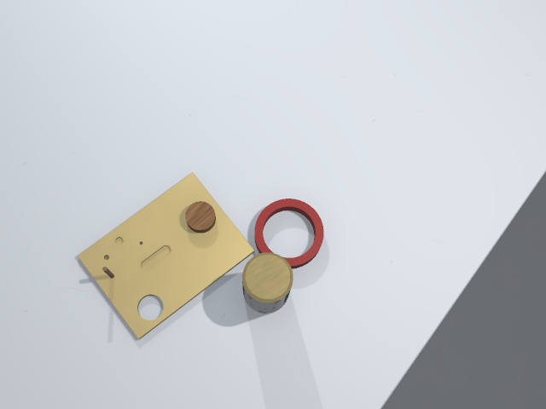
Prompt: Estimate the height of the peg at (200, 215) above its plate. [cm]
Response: about 2.0 centimetres

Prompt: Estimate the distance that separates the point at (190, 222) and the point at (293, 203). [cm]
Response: about 15.1 centimetres

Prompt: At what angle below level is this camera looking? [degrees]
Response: about 75°

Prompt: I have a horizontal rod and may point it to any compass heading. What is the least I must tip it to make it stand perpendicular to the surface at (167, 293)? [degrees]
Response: about 90°

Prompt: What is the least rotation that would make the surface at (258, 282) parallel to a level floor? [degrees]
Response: about 0°

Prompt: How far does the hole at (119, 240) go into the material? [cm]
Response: about 0.5 centimetres

